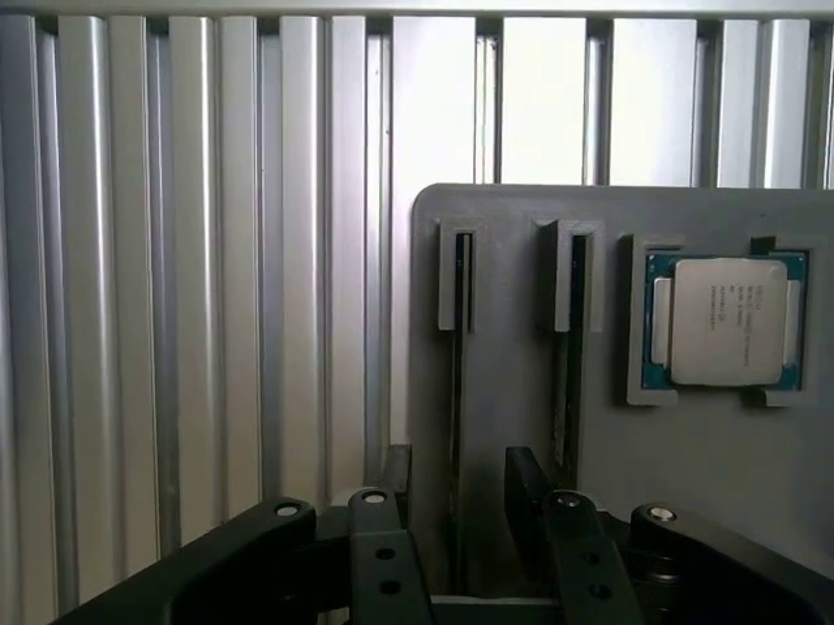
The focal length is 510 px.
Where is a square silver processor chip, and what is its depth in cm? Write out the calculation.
Position in the image: (727, 300)
Endpoints: (729, 258), (729, 386)
Size in pixels = 386 − 258 = 128 px
Physical size ≈ 4.2 cm
Distance = focal length × physical size / size in pixels = 510 × 4.2 / 128 = 16.7 cm
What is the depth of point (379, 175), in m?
0.189
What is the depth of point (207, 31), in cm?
18.6
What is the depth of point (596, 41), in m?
0.187
